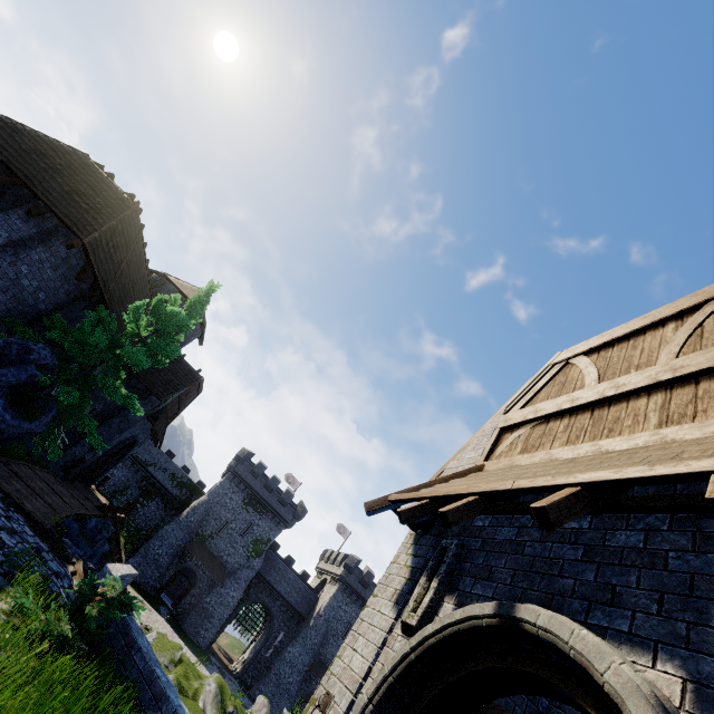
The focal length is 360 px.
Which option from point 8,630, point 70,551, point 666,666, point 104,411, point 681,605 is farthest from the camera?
point 104,411

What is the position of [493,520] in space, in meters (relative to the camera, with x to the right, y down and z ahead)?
(1.89, 2.26, 4.94)

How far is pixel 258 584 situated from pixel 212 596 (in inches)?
264

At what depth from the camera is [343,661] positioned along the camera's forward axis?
5.00 m

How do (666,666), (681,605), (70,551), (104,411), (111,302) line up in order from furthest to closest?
(104,411) > (111,302) > (70,551) > (681,605) > (666,666)

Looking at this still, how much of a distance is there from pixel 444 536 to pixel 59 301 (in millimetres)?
15375

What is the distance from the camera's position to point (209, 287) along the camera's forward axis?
1592cm

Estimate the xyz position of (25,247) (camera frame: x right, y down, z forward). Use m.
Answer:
(-10.18, -3.37, 10.95)

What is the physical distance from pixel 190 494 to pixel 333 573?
21534 millimetres

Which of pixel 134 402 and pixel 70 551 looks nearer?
pixel 70 551

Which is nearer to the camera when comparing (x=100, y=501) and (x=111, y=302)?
(x=111, y=302)

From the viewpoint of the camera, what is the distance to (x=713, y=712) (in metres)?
2.12

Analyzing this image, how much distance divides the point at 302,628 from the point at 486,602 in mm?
51011

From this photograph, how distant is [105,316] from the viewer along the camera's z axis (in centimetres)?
1272

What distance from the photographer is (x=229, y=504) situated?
143 feet

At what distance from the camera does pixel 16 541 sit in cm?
816

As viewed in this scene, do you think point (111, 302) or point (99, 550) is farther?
point (99, 550)

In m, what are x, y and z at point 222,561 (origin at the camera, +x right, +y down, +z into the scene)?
(-15.52, 23.64, 41.22)

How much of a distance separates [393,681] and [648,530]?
303cm

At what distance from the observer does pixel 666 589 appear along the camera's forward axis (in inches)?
109

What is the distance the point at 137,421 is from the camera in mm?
20703

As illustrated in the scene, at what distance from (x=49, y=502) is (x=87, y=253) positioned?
29.5ft

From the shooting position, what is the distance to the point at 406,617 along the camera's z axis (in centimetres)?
457
